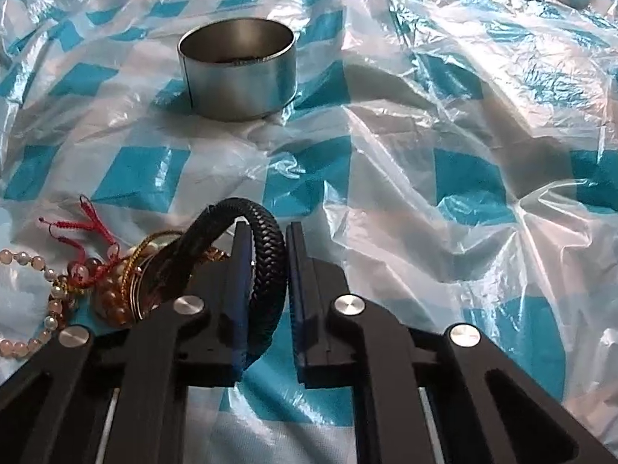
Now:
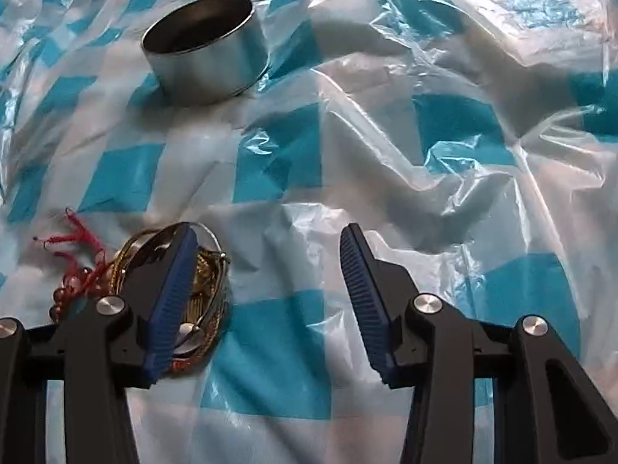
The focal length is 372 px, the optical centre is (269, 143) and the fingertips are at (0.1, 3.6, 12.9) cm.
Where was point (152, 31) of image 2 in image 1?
[189, 38]
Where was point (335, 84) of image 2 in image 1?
[363, 124]
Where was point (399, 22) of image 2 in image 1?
[426, 79]
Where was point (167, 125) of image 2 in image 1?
[191, 132]
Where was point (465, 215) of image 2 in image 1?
[472, 257]
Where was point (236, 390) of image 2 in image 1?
[257, 396]
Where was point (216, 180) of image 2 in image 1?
[243, 194]
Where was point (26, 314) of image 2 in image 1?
[19, 295]
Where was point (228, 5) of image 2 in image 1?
[268, 30]
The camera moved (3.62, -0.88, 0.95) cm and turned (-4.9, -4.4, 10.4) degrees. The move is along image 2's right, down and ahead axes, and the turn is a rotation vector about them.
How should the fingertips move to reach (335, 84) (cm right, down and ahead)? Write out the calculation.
Same point in image 1: (363, 124)
Lens distortion: small
Corrected for the turn = (363, 124) rotated by (4.9, 4.4, -10.4) degrees = (387, 71)
Parallax in x = 387 - 335 = 52 px
Pixels from centre = 387 - 269 = 118 px
Depth = (focal length * move right - pixels from centre * move ahead) / parallax = (372 * 3.62 - 118 * 0.95) / 52 = (1346.64 - 112.1) / 52 = 1234.54 / 52 = 23.7 cm
Right of the camera = (x - centre x) * depth / focal length = (335 - 269) * 23.7 / 372 = 4.2 cm
Down from the camera = (y - centre y) * depth / focal length = (84 - 143) * 23.7 / 372 = -3.8 cm
From the fingertips = (right, down, depth) - fingertips = (4.2, -3.8, 23.7) - (0.1, 3.6, 12.9) = (4.1, -7.4, 10.8) cm
Would closing now pinch that exact spot? no
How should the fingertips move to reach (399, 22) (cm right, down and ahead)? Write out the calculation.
Same point in image 1: (426, 79)
Lens distortion: large, but it mostly cancels out here
Corrected for the turn = (426, 79) rotated by (4.9, 4.4, -10.4) degrees = (447, 11)
Parallax in x = 447 - 399 = 48 px
Pixels from centre = 447 - 269 = 178 px
Depth = (focal length * move right - pixels from centre * move ahead) / parallax = (372 * 3.62 - 178 * 0.95) / 48 = (1346.64 - 169.1) / 48 = 1177.54 / 48 = 24.5 cm
Right of the camera ≈ 9.4 cm
Down from the camera ≈ -8.7 cm
From the fingertips = (right, down, depth) - fingertips = (9.4, -8.7, 24.5) - (0.1, 3.6, 12.9) = (9.3, -12.3, 11.6) cm
Would closing now pinch that exact spot? no
